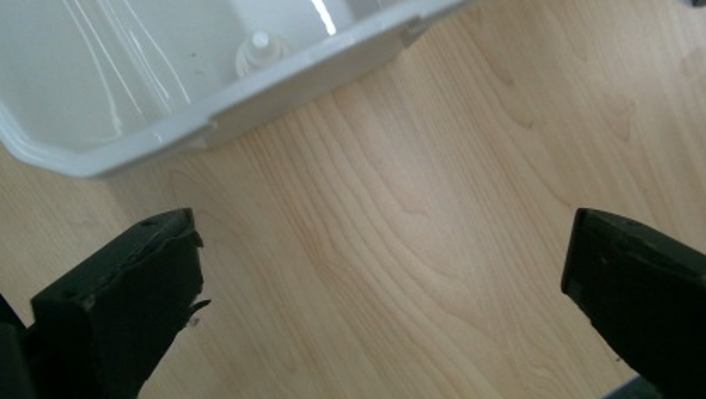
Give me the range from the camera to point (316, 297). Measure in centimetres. 24.6
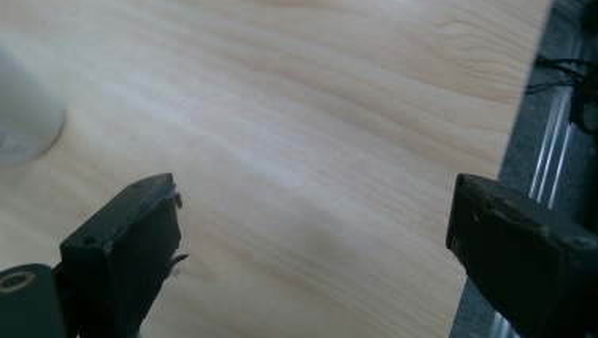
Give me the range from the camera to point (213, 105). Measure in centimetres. 14.1
